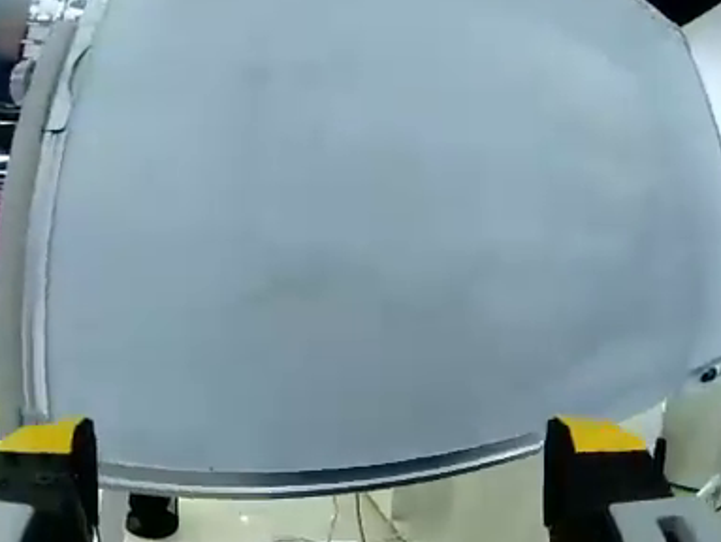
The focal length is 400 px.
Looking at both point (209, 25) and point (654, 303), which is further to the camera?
point (654, 303)

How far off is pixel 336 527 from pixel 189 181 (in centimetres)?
134.9

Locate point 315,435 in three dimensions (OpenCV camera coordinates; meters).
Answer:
(-0.025, 0.097, 0.219)

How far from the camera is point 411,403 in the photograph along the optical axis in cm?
23.8

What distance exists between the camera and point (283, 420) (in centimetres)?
21.5

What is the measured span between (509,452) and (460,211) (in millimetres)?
175

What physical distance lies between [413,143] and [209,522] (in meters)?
1.362

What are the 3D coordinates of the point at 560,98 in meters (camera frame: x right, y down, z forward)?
(0.183, -0.150, 0.302)

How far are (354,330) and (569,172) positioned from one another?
223 mm

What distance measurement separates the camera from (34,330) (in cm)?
16.9

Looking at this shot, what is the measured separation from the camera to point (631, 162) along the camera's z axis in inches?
13.10

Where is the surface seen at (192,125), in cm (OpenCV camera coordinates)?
(-10.0, -8.6, 21.2)

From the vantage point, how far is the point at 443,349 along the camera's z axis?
0.807 ft

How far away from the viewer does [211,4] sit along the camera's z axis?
0.220m

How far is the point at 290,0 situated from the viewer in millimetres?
236

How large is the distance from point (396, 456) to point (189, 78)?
272mm

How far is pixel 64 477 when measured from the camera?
6.2cm

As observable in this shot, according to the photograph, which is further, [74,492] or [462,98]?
[462,98]

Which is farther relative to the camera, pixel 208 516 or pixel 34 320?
pixel 208 516

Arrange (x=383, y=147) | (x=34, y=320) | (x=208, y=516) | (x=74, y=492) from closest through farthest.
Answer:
(x=74, y=492)
(x=34, y=320)
(x=383, y=147)
(x=208, y=516)

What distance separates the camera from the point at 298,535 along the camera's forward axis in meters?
1.113

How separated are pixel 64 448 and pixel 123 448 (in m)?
0.145

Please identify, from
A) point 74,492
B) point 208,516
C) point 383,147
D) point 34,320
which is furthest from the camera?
point 208,516
